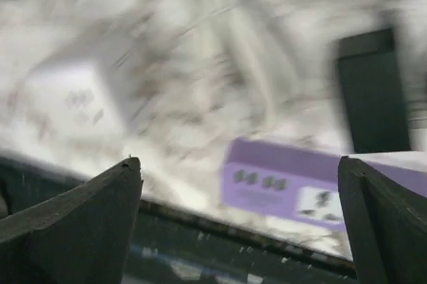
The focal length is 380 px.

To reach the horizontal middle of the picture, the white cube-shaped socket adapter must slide right.
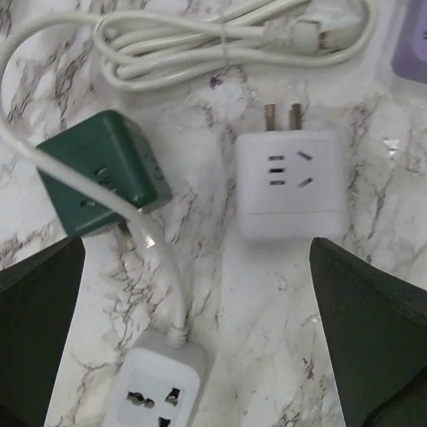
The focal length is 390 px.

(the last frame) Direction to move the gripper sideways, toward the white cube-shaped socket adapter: right.
